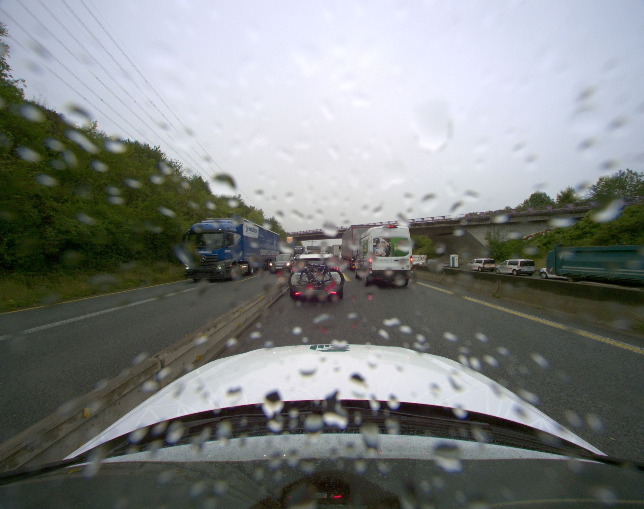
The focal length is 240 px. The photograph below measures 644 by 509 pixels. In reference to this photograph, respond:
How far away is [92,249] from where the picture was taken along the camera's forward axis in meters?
13.1

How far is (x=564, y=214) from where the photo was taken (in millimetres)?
35322

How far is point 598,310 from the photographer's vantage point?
5347mm

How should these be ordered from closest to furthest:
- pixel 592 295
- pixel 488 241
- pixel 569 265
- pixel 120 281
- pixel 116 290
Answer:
1. pixel 592 295
2. pixel 569 265
3. pixel 116 290
4. pixel 120 281
5. pixel 488 241

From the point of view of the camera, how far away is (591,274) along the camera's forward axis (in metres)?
8.55

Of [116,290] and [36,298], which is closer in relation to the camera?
[36,298]

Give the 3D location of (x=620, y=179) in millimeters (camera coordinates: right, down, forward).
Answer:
(50161, -12483, 41166)

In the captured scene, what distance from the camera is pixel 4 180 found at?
31.7 feet

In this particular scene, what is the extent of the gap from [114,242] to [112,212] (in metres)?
2.31

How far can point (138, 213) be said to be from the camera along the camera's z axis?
19.5m

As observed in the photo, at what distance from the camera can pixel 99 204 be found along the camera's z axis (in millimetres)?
15300

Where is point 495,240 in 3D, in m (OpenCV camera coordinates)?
(28.04, -2.04, 39.92)

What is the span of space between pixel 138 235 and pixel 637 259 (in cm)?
2447

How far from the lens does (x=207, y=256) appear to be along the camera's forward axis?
47.7ft

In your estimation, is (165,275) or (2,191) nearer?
(2,191)

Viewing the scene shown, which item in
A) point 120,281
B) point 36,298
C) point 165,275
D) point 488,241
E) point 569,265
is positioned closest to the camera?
point 36,298

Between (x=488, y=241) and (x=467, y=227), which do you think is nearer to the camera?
(x=488, y=241)

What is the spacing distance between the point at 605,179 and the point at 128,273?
70023 mm

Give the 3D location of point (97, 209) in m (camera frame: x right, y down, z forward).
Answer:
(-13.80, -2.60, 14.50)

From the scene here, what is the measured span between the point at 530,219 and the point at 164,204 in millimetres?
49438

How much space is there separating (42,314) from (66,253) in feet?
26.0

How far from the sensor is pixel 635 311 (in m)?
4.73

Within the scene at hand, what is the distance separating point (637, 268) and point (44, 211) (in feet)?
78.6
